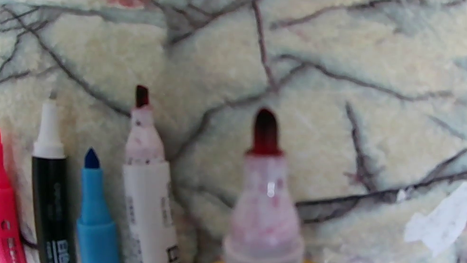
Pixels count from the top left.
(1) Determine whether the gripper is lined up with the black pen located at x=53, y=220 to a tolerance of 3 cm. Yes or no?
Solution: No.
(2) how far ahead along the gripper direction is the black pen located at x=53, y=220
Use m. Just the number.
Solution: 0.005
